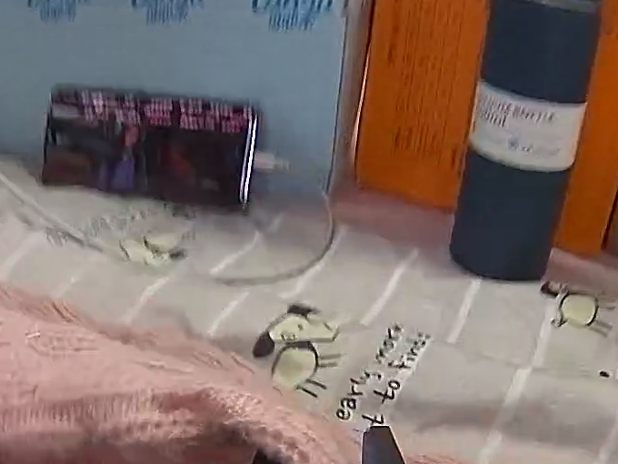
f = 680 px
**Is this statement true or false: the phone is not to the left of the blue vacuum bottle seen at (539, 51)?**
False

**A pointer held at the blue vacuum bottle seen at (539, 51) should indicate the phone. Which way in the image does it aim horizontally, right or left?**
Left

